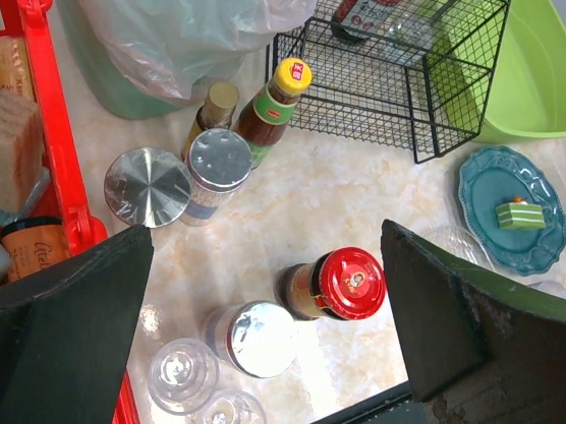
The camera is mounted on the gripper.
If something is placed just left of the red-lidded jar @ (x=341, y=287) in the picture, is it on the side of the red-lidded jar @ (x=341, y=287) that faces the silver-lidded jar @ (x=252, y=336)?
yes
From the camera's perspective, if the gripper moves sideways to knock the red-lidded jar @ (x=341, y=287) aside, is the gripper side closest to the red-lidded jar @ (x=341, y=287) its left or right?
right
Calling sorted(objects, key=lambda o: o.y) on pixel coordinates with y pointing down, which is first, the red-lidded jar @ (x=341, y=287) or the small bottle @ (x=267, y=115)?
the small bottle
